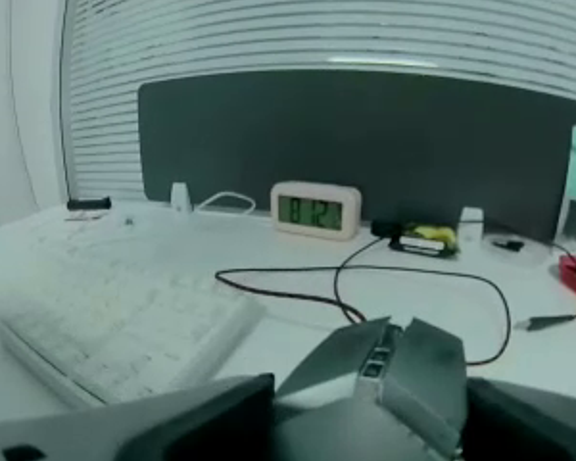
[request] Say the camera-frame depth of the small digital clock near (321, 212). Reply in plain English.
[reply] Looking through the camera, the small digital clock near (321, 212) is about 429 millimetres away.
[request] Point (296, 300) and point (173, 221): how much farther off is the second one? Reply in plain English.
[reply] From the camera, point (173, 221) is more distant than point (296, 300) by 248 millimetres.
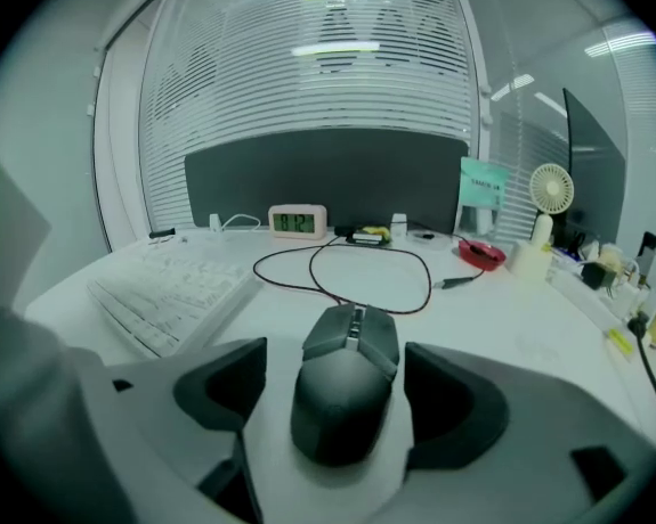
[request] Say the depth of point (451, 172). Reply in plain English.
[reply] Looking through the camera, point (451, 172) is about 330 millimetres away.
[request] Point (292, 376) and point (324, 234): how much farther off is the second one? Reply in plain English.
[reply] From the camera, point (324, 234) is more distant than point (292, 376) by 287 millimetres.
